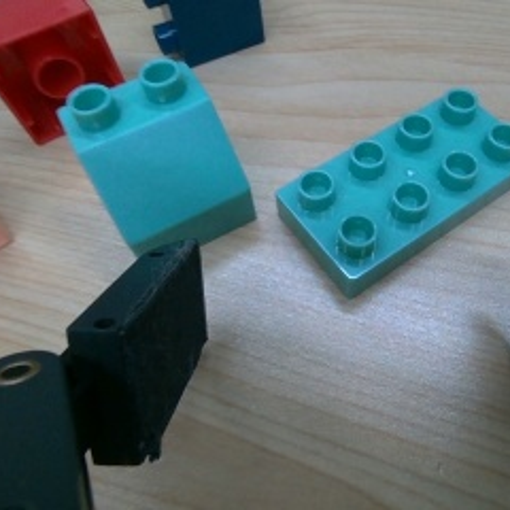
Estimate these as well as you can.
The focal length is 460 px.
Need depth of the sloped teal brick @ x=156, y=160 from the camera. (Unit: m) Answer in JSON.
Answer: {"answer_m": 0.102}
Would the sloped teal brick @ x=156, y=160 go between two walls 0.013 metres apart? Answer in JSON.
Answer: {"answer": false}
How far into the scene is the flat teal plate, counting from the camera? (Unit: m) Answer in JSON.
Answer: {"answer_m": 0.110}
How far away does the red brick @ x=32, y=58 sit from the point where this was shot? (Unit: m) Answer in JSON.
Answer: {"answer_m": 0.121}
